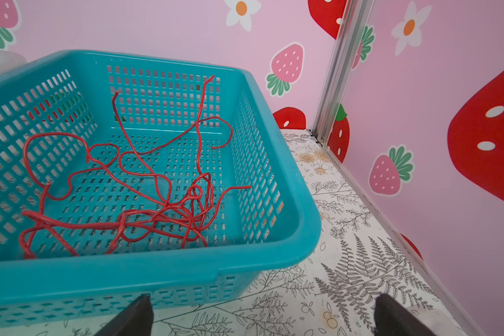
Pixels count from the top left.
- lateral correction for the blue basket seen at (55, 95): Left 0.24 m
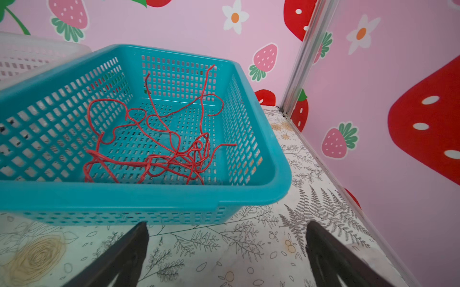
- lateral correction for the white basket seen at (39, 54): Left 0.33 m
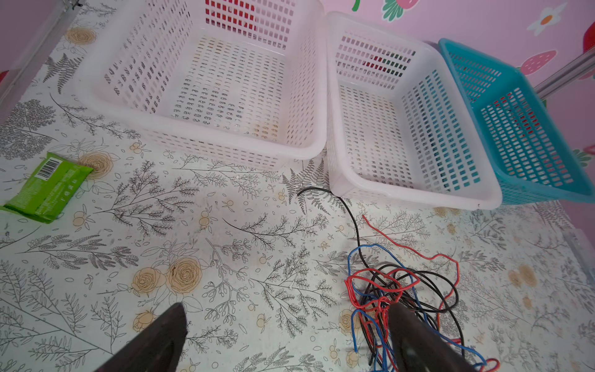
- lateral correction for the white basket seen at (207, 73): Left 0.14 m
